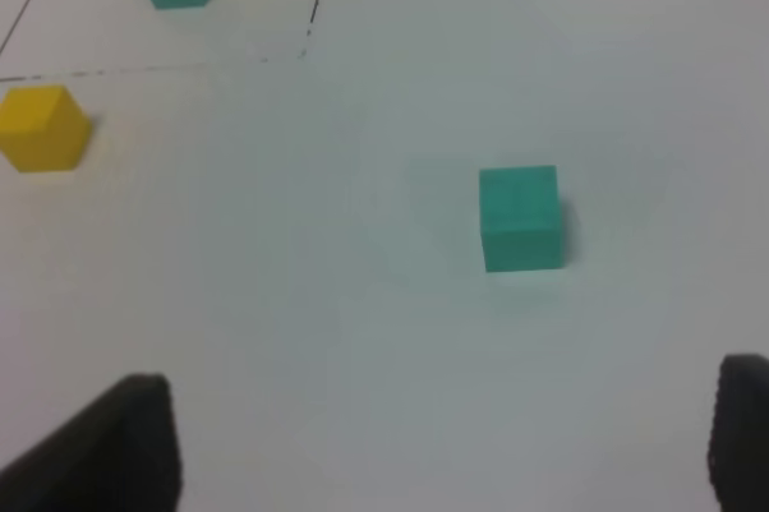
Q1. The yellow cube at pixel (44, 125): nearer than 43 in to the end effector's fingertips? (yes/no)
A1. Yes.

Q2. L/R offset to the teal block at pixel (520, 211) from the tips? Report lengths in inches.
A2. Right 2.4 in.

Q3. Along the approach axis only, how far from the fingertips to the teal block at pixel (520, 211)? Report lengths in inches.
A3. Around 10.3 in.

